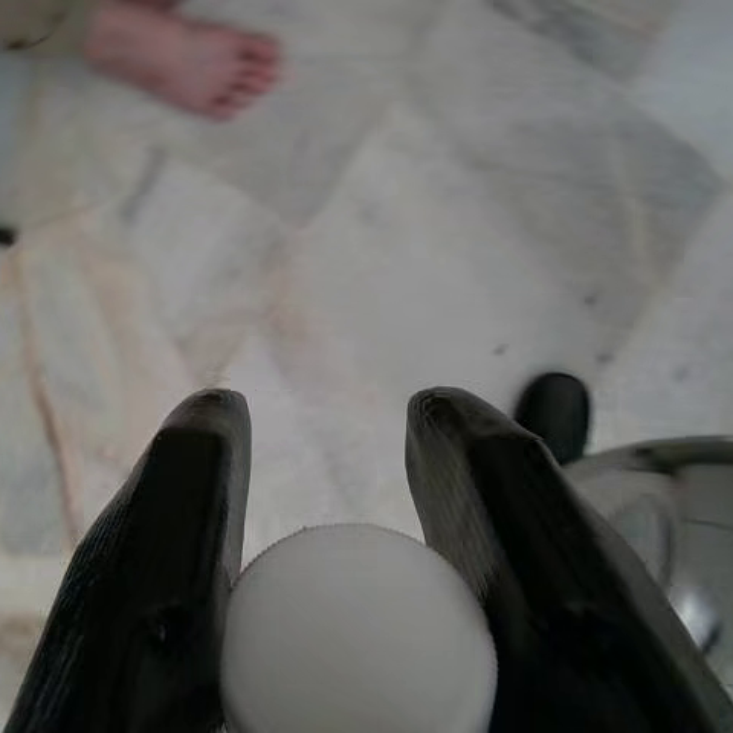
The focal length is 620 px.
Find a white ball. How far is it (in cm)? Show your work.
Pixel: (356, 632)
Opposite edges: (226, 629), (487, 629)
Size in the image = 487 − 226 = 261 px
Actual size ≈ 2.7 cm
Depth = focal length × actual size ÷ size in the image = 620 × 2.7 ÷ 261 = 6.4 cm
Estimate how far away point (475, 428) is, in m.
0.078
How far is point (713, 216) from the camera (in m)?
0.583
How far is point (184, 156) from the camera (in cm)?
72.2
